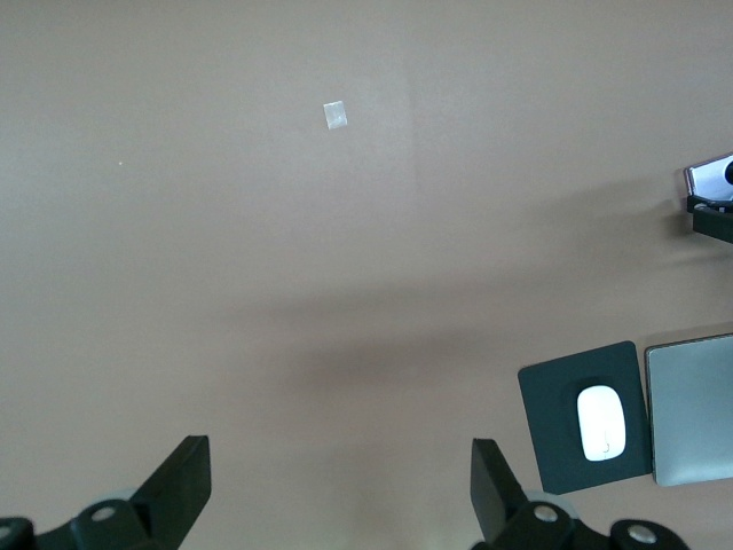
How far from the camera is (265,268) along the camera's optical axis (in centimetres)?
58.4

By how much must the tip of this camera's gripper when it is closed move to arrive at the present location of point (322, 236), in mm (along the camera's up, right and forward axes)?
(118, -51, 410)

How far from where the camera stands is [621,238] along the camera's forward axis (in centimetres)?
56.7

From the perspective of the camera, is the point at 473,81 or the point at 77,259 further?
the point at 77,259

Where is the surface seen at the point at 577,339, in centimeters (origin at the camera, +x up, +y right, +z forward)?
(-8.0, 27.9, 59.5)

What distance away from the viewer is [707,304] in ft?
1.908

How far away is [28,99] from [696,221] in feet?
2.722

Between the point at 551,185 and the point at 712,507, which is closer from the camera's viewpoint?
the point at 551,185

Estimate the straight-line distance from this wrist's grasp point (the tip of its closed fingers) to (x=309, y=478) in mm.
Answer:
535

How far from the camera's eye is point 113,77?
54.0 centimetres

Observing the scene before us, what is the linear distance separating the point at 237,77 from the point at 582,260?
1.613 ft

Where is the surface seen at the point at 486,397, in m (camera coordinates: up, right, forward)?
(-0.162, 0.161, 0.613)

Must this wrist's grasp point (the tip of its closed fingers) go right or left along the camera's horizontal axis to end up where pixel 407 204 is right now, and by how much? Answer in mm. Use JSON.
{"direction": "right", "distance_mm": 57}

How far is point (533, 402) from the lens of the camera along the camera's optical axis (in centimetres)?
61.2

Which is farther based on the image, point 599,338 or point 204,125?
point 599,338

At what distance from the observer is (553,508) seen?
10.5 cm

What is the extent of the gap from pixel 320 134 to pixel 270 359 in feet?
0.996

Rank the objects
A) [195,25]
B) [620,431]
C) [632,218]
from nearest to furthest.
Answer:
1. [195,25]
2. [632,218]
3. [620,431]

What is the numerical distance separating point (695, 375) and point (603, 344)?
0.435 feet

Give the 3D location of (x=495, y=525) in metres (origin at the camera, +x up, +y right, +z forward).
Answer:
(-0.067, 0.034, 0.121)

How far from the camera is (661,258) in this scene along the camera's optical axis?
571 mm

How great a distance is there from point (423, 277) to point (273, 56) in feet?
1.080

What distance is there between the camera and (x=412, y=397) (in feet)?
2.017

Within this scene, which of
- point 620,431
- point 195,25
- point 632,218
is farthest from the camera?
point 620,431

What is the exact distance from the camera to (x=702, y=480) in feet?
2.050

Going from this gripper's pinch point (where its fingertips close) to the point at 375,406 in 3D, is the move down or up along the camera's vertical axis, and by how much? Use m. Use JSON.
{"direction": "down", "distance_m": 0.114}

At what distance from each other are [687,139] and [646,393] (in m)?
0.336
